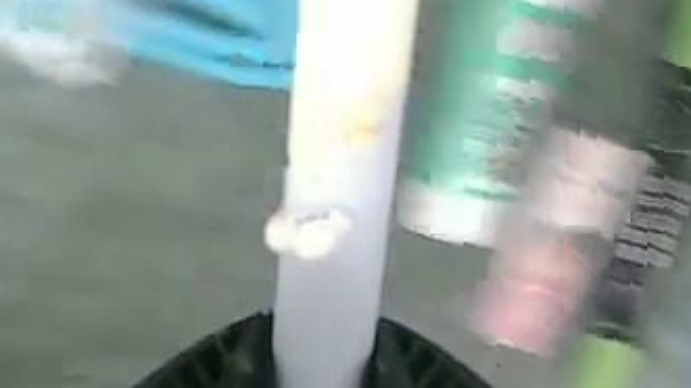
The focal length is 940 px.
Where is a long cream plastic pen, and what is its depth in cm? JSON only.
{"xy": [358, 11], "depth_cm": 10.4}
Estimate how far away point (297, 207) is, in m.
0.117
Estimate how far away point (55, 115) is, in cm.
22.9
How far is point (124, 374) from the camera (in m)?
0.253
